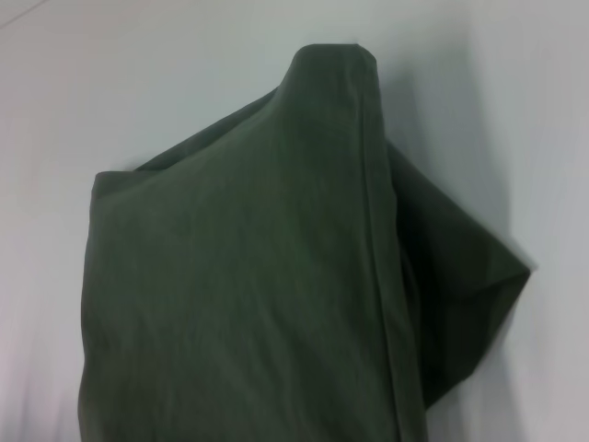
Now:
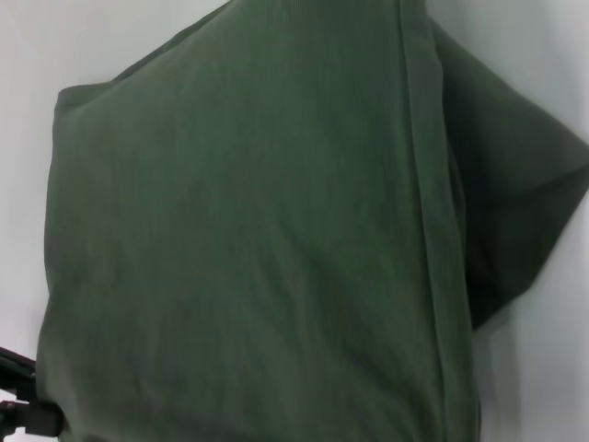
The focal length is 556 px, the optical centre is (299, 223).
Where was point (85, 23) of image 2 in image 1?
[111, 132]
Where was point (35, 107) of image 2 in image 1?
[68, 205]
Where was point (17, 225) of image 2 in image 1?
[54, 312]
